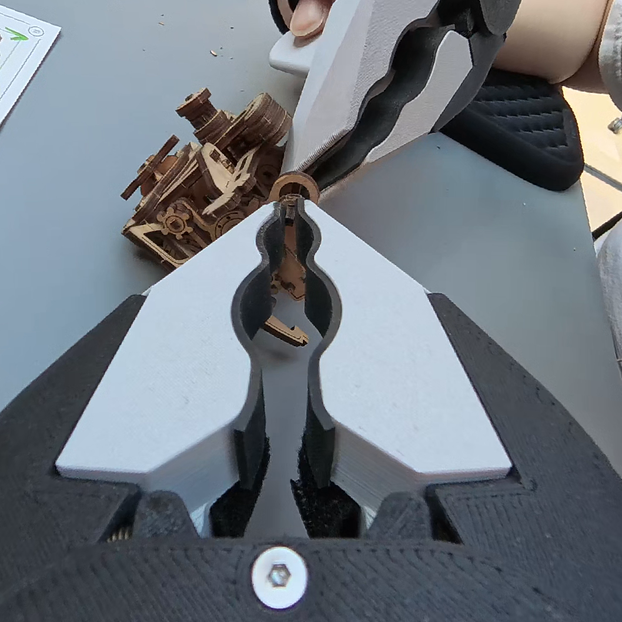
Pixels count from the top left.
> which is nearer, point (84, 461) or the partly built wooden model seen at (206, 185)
point (84, 461)
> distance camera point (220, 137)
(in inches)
5.7 in
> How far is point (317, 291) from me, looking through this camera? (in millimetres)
103 mm
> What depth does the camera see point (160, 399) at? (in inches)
3.0 in
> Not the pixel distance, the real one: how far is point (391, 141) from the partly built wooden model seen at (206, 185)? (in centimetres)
6.9 cm
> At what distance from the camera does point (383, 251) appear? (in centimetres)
23.8 cm
